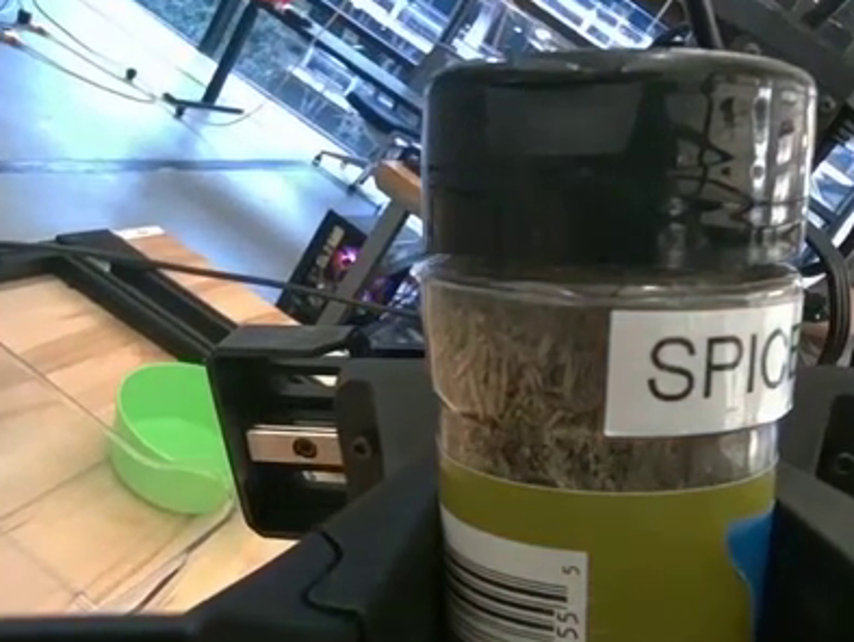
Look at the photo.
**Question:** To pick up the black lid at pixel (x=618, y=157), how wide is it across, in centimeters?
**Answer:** 1.9 centimeters wide.

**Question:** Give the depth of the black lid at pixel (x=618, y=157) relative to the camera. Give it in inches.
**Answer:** It's about 2.5 inches away.

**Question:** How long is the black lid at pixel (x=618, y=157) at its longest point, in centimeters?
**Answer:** I'd put the black lid at pixel (x=618, y=157) at 4.0 centimeters.

